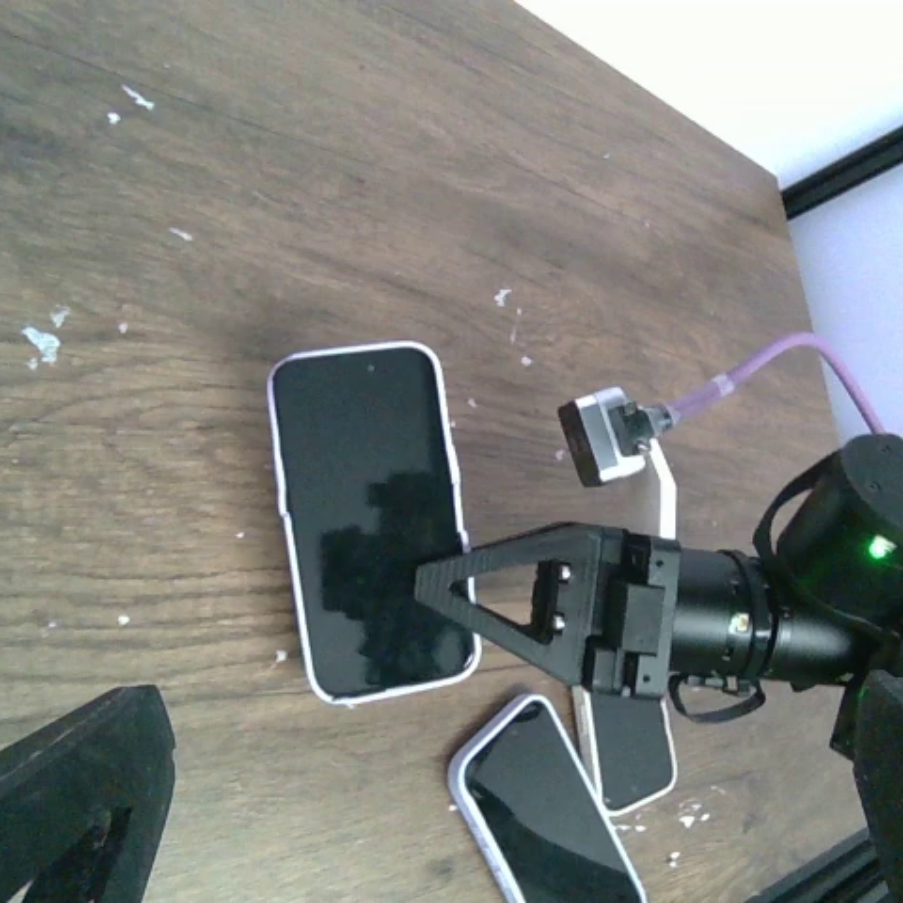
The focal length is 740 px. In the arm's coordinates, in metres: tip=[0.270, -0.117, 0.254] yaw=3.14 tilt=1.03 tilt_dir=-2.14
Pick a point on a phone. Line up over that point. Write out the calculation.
Phone: at (360, 424)
Going straight down, the gripper lands at: (69, 743)
Error right in the picture: about 0.080 m
Error up in the picture: about 0.131 m
Picture right, in the arm's axes = (cos(yaw), sin(yaw)) = (cos(3.14), sin(3.14)) = (-1.000, 0.002)
Picture up, in the arm's axes = (-sin(yaw), cos(yaw)) = (-0.002, -1.000)
Move = error right * picture right + error up * picture up = 0.080 * (-1.000, 0.002) + 0.131 * (-0.002, -1.000) = (-0.080, -0.131) m
Goal = tip + move = (0.270, -0.117) + (-0.080, -0.131) = (0.190, -0.248) m
Length of the move = sqrt((-0.080)^2 + (-0.131)^2) = 0.153 m
Lined up to begin with (within 0.02 m)? 0.153 >= 0.02, so no
